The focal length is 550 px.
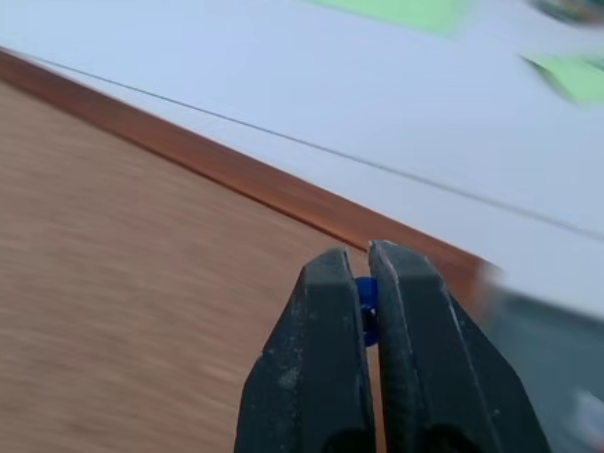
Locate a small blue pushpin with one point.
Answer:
(365, 291)

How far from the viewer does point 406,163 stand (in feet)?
0.796

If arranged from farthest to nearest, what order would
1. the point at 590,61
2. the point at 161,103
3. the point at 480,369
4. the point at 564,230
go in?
the point at 590,61
the point at 161,103
the point at 564,230
the point at 480,369

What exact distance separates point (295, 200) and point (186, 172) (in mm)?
44

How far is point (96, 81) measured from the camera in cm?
26.9

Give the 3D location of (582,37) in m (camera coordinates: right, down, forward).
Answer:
(0.188, -0.126, 0.355)

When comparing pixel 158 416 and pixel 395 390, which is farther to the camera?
pixel 158 416

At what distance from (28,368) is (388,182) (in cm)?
15.1

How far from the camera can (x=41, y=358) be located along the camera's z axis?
0.498ft

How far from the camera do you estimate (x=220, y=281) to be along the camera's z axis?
0.175 meters

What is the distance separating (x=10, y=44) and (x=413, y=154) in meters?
0.223

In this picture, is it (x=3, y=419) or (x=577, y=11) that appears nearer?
(x=3, y=419)

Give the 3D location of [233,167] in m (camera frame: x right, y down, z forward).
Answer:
(-0.027, -0.023, 0.213)

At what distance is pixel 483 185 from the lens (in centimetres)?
23.7

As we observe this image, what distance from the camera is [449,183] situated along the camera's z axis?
236 millimetres

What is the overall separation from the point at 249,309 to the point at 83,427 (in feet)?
0.182

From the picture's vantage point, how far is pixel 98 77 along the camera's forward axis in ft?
0.894

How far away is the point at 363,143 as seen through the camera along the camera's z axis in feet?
0.821
